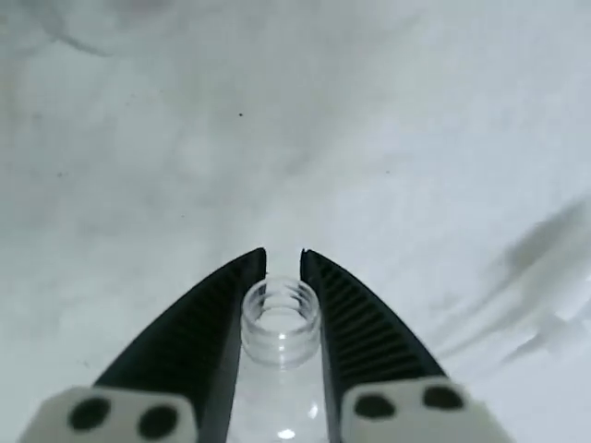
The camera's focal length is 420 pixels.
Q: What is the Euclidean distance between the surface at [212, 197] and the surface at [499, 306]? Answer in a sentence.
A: I'd say 139mm.
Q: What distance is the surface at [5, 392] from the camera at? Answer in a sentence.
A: Its depth is about 203mm.
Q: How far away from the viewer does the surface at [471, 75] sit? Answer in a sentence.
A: The camera is 153mm from the surface at [471, 75].
